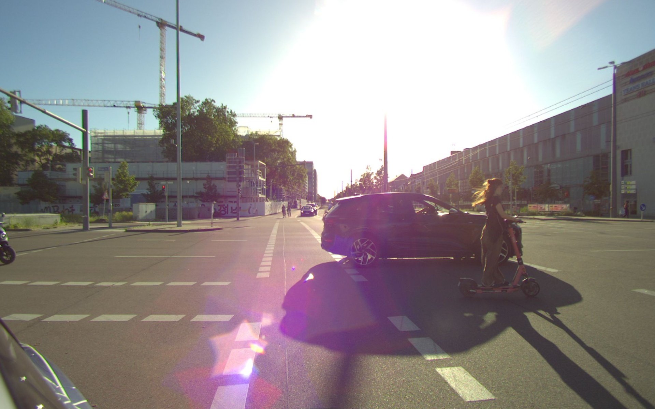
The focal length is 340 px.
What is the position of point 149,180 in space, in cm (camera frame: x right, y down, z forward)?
(-2659, -344, 5238)

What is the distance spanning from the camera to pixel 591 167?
178 ft

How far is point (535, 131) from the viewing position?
224ft

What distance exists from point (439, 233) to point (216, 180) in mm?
52030

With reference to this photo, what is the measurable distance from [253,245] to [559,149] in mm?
67540

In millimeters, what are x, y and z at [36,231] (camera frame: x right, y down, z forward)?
(-14608, 1386, 17407)

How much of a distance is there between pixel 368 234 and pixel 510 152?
270 feet

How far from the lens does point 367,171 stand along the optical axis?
49.1 m

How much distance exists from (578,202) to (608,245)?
2296 inches

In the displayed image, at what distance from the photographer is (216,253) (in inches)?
402

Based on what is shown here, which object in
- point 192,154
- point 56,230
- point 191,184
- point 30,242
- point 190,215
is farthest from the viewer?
point 192,154

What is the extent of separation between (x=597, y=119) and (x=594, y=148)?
14.2 feet

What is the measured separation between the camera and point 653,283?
5.40 m

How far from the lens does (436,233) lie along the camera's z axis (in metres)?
7.44

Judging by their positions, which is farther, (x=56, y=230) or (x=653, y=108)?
(x=653, y=108)

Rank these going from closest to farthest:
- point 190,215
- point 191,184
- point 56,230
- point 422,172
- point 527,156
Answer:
point 56,230, point 422,172, point 190,215, point 191,184, point 527,156

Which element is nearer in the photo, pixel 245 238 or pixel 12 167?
pixel 245 238

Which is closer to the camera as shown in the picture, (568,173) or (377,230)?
(377,230)

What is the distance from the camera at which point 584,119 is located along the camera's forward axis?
181ft

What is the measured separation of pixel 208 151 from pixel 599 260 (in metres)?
69.2

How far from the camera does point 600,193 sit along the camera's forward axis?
49015 mm

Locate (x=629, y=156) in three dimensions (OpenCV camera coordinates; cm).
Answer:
(4285, -635, 4743)

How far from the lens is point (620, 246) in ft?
32.2
